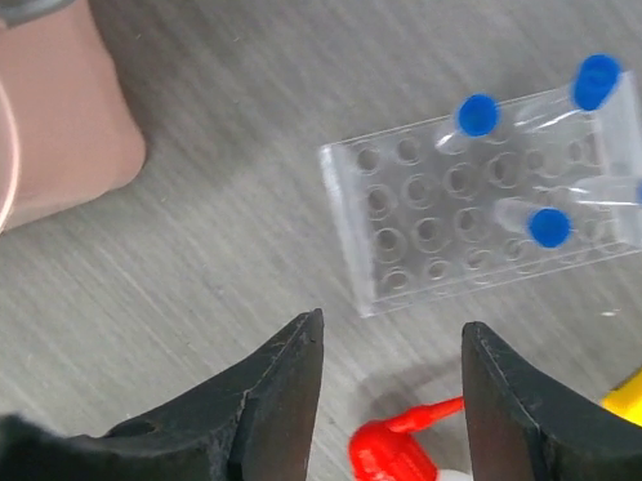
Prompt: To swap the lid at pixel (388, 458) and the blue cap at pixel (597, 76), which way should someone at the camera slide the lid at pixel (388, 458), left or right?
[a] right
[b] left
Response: a

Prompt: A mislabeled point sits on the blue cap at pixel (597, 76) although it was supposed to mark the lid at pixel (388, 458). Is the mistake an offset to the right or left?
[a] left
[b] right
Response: b

